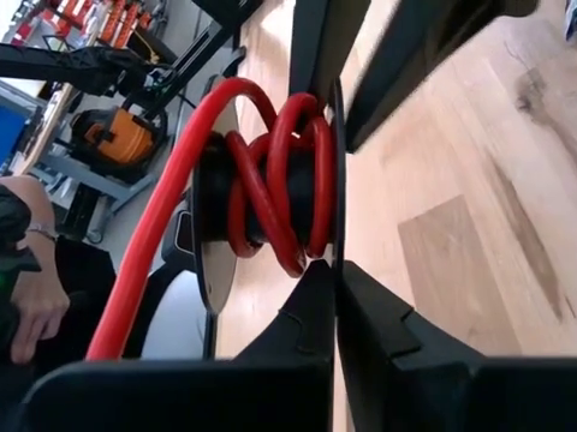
Prompt: Say the depth of the point at (325, 337).
Response: Around 6.5 cm.

Prompt: Say the depth of the point at (428, 286).
Response: Around 21.3 cm.

Prompt: Say the depth of the point at (40, 132).
Response: Around 265.3 cm.

Prompt: Say the depth of the point at (457, 184).
Response: Around 22.5 cm.

